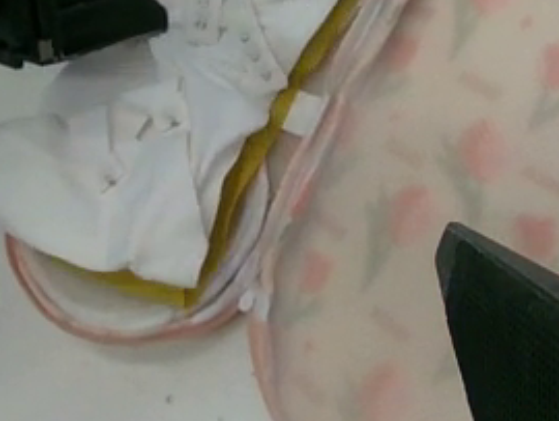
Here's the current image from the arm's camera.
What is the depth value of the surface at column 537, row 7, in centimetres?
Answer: 38.3 centimetres
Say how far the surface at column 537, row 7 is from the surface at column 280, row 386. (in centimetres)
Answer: 21.4 centimetres
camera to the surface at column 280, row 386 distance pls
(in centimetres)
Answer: 39.4 centimetres
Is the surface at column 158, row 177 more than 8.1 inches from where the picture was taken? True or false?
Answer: True
